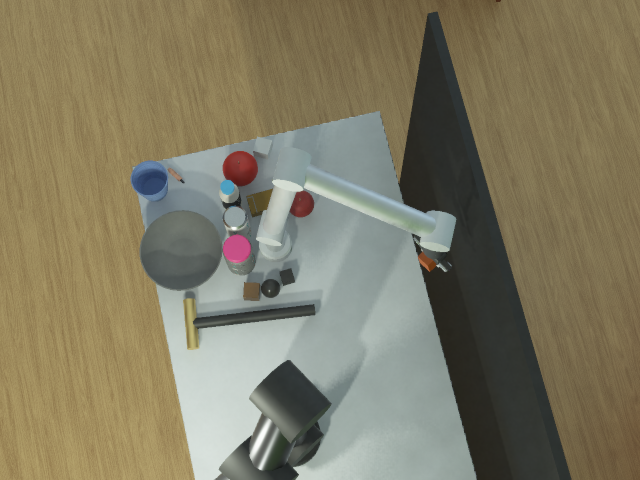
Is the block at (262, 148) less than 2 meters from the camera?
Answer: no
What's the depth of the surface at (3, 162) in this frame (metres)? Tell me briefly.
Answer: Maybe 3.39 meters.
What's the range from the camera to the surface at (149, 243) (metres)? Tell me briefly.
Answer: It's roughly 2.54 meters from the lens.
